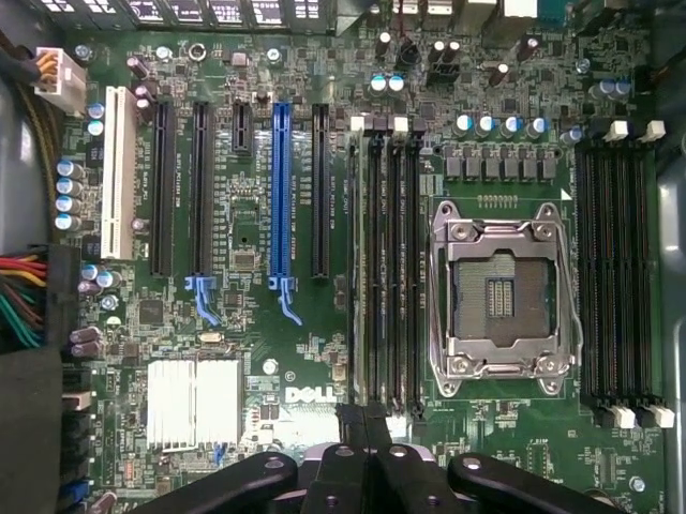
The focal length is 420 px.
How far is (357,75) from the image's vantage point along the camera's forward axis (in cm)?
22.8

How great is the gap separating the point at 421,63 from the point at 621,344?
18.5 centimetres

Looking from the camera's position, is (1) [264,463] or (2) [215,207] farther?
(2) [215,207]

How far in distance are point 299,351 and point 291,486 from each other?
0.425ft

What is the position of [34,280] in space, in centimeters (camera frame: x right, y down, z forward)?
(-13.7, 0.8, 18.7)

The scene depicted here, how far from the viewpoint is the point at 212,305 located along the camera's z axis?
0.22m

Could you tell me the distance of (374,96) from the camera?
22.7 centimetres

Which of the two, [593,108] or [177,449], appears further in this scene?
[593,108]

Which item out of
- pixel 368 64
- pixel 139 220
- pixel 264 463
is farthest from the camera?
pixel 368 64

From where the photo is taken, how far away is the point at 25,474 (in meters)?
0.17

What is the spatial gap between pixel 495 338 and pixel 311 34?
0.19 m

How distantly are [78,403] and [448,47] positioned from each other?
0.26 meters

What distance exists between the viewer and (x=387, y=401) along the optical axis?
21.6 cm

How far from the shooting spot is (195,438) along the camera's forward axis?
20.7 cm

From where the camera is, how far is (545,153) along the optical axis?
0.23 m

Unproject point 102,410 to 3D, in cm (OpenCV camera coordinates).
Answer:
(-12.2, 7.6, 21.3)

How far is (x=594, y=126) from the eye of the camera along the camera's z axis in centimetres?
21.5

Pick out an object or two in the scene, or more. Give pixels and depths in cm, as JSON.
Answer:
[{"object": "CPU socket", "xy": [503, 295], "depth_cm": 22.3}]
